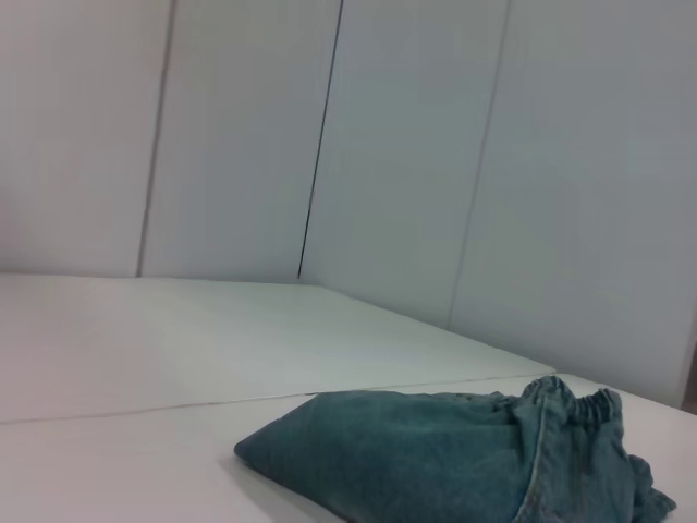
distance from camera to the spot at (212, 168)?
1184 millimeters.

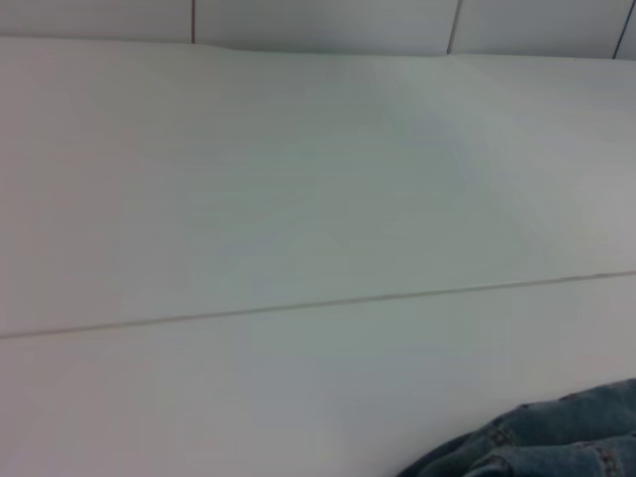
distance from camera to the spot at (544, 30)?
1046 millimeters.

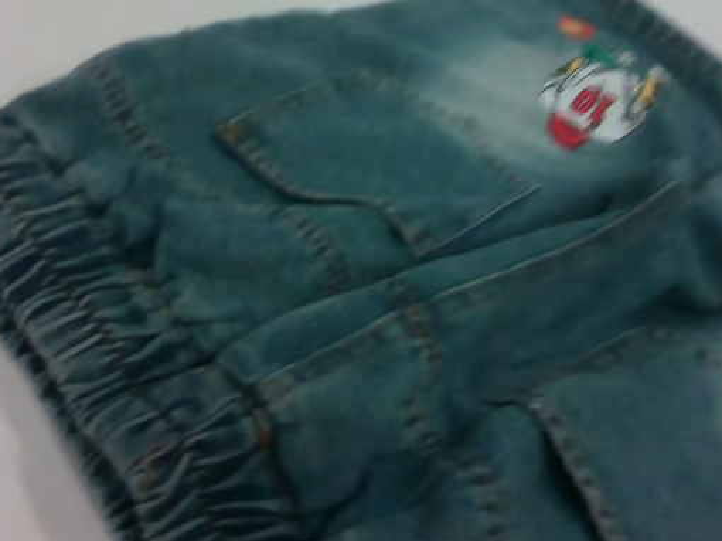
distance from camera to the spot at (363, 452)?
271 millimeters.

